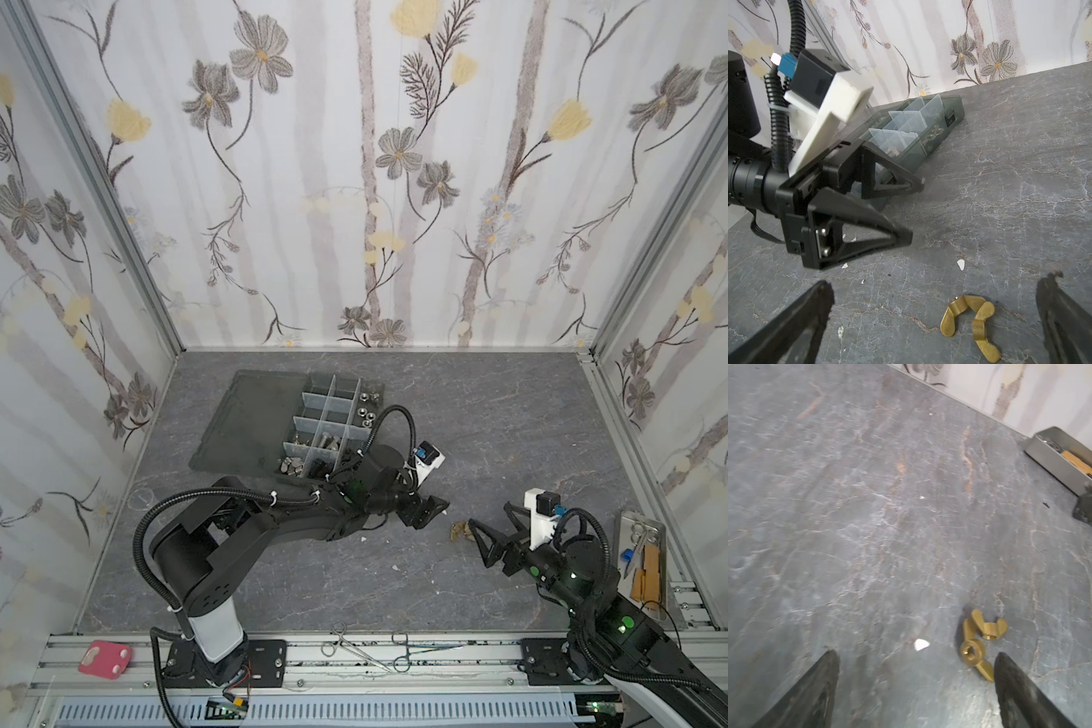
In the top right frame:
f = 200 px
The range from the camera to the nuts at (979,331) is 0.177 metres.
The distance from the fingertips to the dark organizer box at (917,126) is 0.386 metres.
Pointing the TCP at the nuts at (979,331) means moving it in the image down.
Compared with the jaws, the nuts at (979,331) is off to the right.
